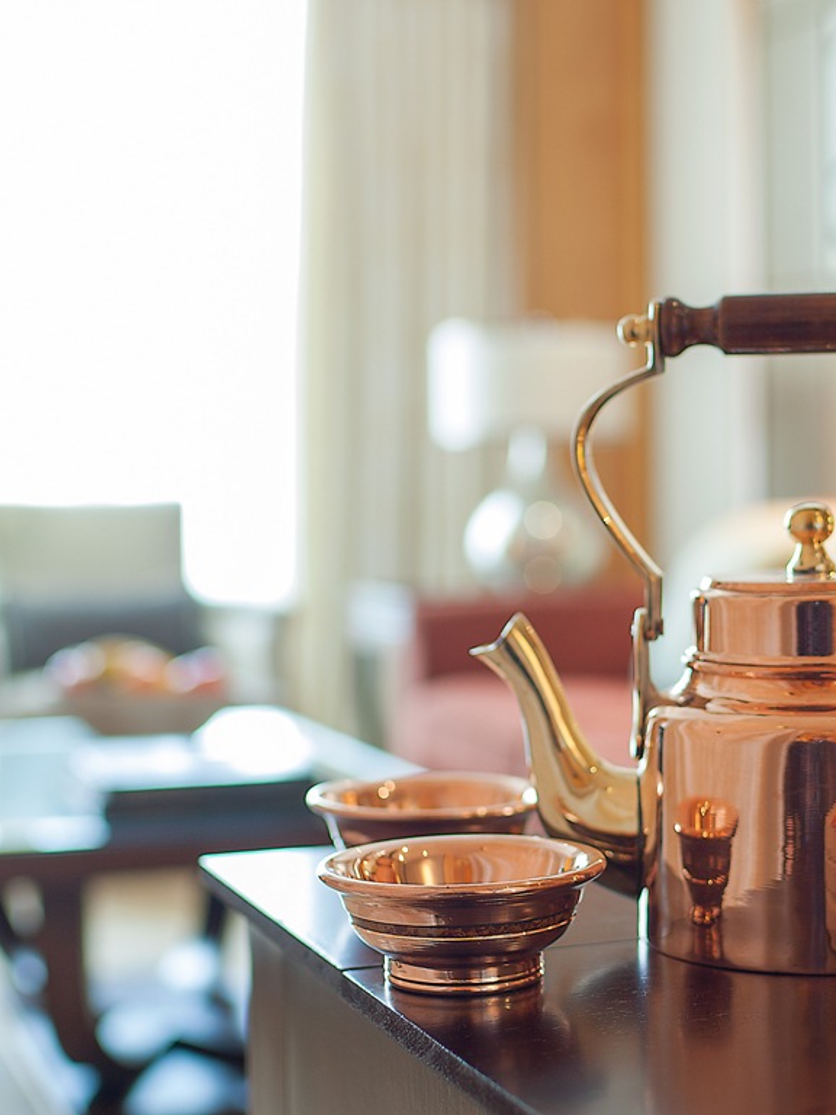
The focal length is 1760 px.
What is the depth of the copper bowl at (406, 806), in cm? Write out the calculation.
Edges: (311, 810), (535, 791)
Physical span ~ 13.0 cm
Apparent span = sqrt((535 - 311)**2 + (810 - 791)**2) = 225 px
Depth = focal length * physical span / apparent span = 1760 * 13.0 / 225 = 101.7 cm
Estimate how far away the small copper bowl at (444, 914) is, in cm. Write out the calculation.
Edges: (317, 869), (604, 869)
Physical span ~ 12.8 cm
Apparent span = 604 - 317 = 287 px
Depth = focal length * physical span / apparent span = 1760 * 12.8 / 287 = 78.5 cm
